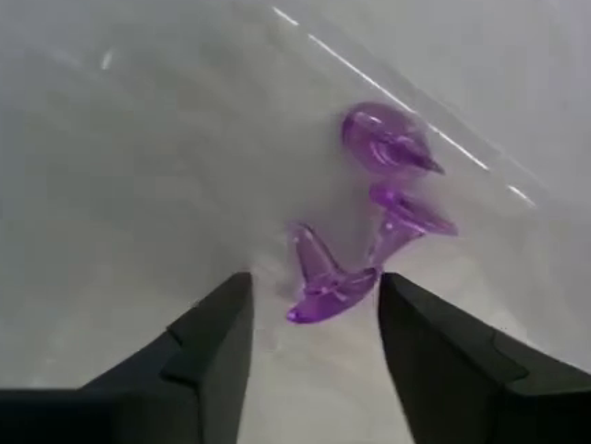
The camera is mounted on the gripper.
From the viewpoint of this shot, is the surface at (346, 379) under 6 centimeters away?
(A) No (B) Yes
(A) No

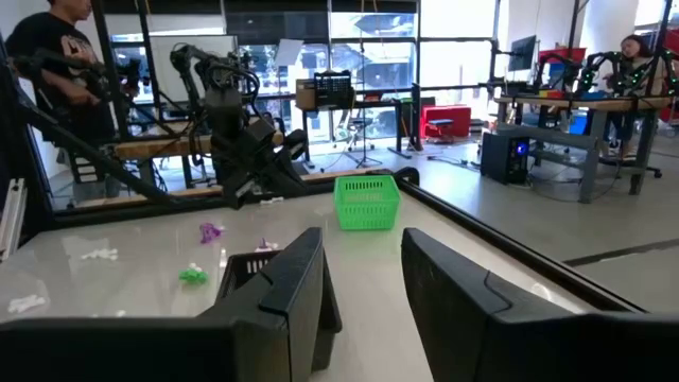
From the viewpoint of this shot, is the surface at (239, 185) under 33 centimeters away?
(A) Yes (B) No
(B) No

